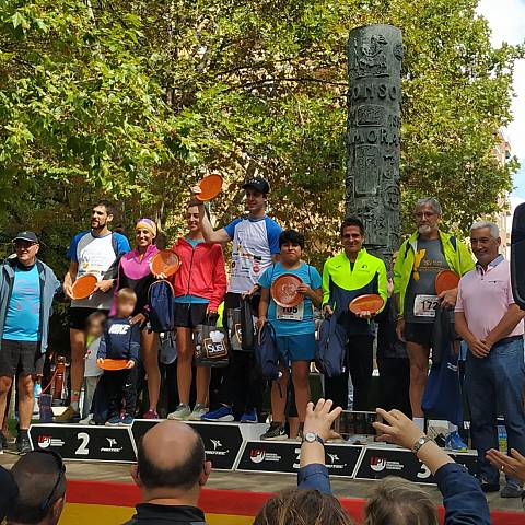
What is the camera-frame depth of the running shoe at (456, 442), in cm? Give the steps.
Edges: (445, 446), (467, 446)
True size across the view ≈ 17.2 cm
Size in the image = 467 - 445 = 22 px
Focal length ≈ 960 px
Depth = focal length * true size / size in the image = 960 * 17.2 / 22 = 750.5 cm
